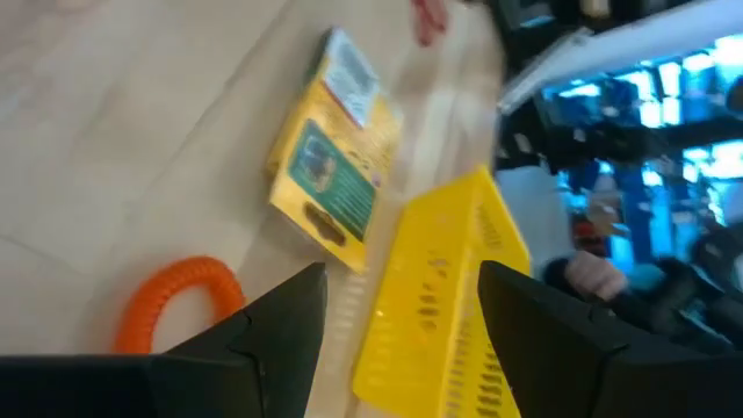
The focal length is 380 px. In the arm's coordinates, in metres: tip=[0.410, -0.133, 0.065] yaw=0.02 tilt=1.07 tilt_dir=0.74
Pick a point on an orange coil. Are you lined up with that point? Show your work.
Orange coil: at (200, 271)
Where the gripper would land if lowered straight down: (249, 289)
Error right in the picture ≈ -0.025 m
Error up in the picture ≈ 0.005 m
Picture right, in the arm's axes = (cos(yaw), sin(yaw)) = (cos(0.02), sin(0.02)) = (1.000, 0.020)
Picture up, in the arm's axes = (-sin(yaw), cos(yaw)) = (-0.020, 1.000)
Move = error right · picture right + error up · picture up = -0.025 · (1.000, 0.020) + 0.005 · (-0.020, 1.000) = (-0.025, 0.005) m
Target = tip + move = (0.410, -0.133) + (-0.025, 0.005) = (0.385, -0.128) m
Distance to move = √((-0.025)² + 0.005²) = 0.025 m
Lined up (within 0.02 m)? 0.025 ≥ 0.02, so no
